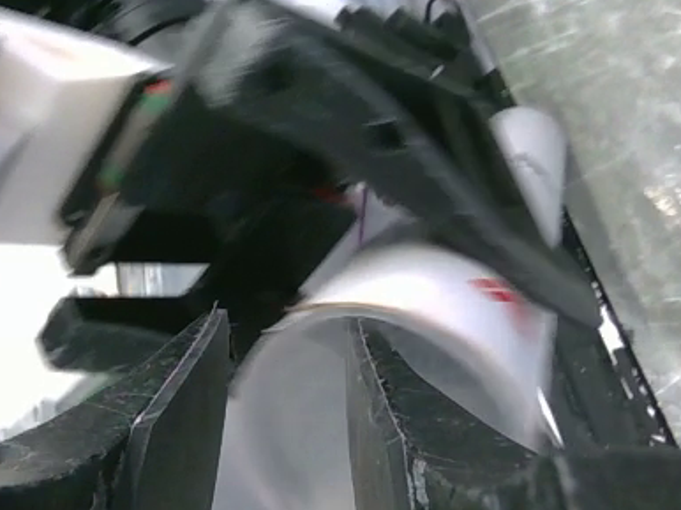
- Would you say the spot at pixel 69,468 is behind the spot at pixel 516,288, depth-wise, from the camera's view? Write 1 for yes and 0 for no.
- 0
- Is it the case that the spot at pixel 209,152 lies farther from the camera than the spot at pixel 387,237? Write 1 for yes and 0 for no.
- 0
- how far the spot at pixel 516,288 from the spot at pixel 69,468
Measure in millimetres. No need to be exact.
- Approximately 136 mm.
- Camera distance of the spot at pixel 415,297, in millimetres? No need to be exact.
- 154 mm or so.
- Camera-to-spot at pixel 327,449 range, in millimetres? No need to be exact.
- Roughly 171 mm.
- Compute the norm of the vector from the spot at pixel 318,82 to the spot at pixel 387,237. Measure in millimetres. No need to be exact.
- Approximately 63 mm.
